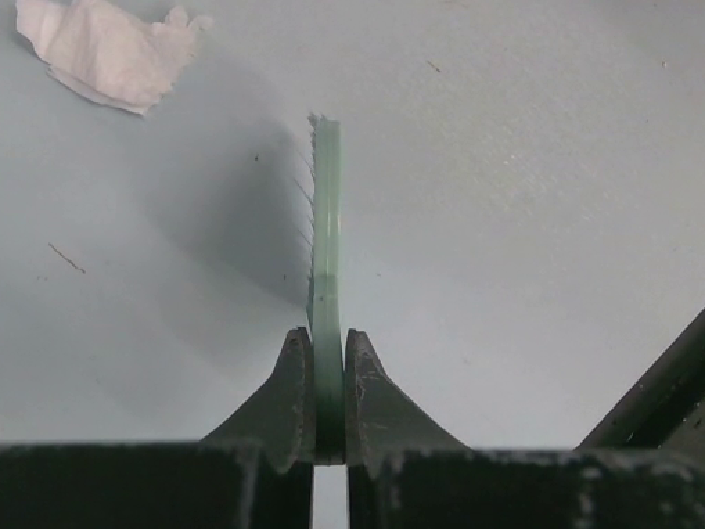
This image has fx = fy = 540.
pixel 47,290 camera depth: 304 mm.
further back: pixel 33,96 or pixel 586,277: Pixel 586,277.
pixel 294,166 depth: 314 mm.
measured depth of pixel 301,220: 318 mm.
